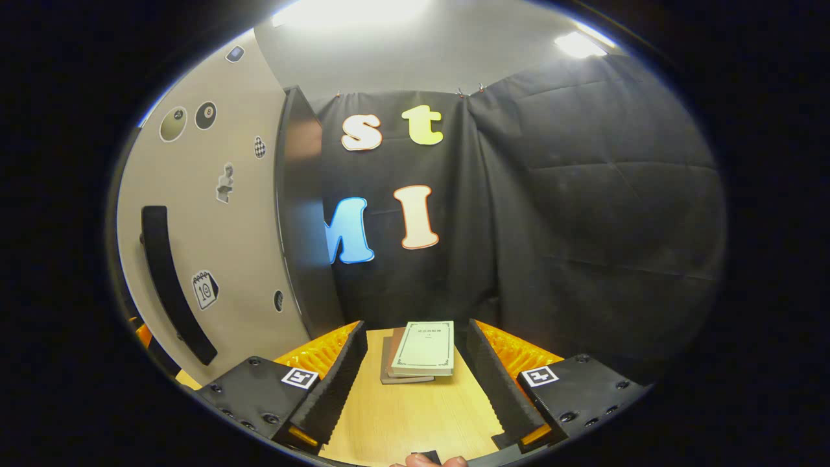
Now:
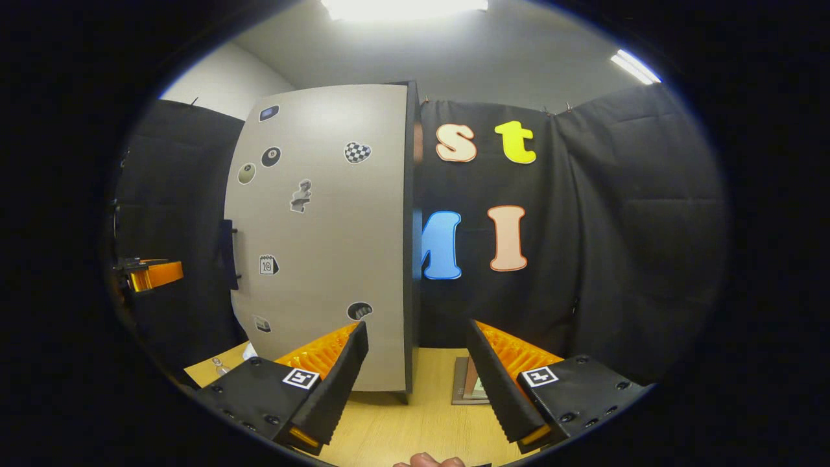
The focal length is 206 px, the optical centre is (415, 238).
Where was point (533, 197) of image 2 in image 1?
[441, 175]
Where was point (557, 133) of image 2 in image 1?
[467, 113]
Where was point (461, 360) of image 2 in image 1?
[386, 340]
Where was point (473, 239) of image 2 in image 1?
[381, 221]
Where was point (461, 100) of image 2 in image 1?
[372, 91]
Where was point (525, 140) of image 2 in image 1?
[432, 122]
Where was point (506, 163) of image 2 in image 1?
[412, 145]
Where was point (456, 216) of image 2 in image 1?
[363, 201]
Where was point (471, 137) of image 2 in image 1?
[377, 125]
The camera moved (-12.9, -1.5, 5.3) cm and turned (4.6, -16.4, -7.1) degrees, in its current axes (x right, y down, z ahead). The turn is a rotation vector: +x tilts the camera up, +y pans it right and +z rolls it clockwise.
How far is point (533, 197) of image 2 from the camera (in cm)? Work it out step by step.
Match in image 1: (441, 175)
Lens distortion: too large to triangulate
Depth by eye ≈ 82.3 cm
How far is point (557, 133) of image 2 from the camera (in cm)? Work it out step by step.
Match in image 1: (467, 113)
Lens distortion: too large to triangulate
Depth by eye ≈ 79.8 cm
